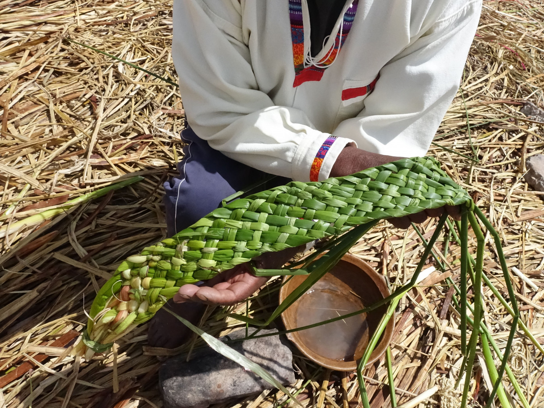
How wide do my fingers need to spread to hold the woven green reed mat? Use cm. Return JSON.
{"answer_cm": 11.9}
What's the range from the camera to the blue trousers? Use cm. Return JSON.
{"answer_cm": 97.0}
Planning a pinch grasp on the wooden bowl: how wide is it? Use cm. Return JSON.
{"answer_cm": 23.4}
